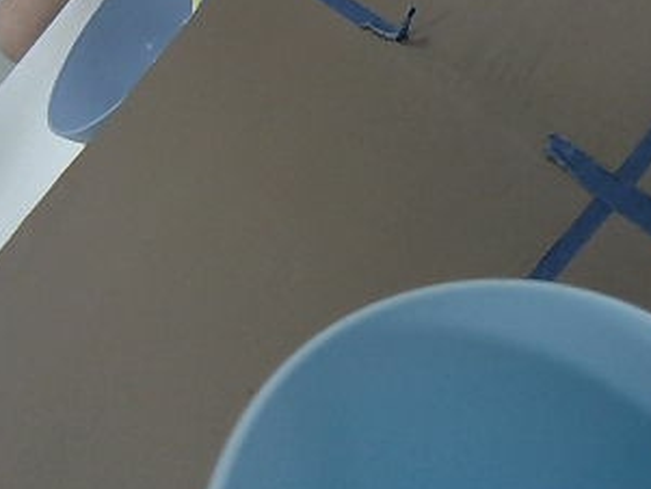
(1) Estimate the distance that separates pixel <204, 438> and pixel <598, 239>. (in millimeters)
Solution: 181 millimeters
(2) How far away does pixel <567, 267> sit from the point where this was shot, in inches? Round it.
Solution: 12 inches
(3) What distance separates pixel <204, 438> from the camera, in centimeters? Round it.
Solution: 40 centimeters
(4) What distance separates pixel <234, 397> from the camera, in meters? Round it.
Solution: 0.40 meters
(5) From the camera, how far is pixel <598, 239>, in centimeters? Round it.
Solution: 30 centimeters
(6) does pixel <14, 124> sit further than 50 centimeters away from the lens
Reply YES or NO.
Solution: YES
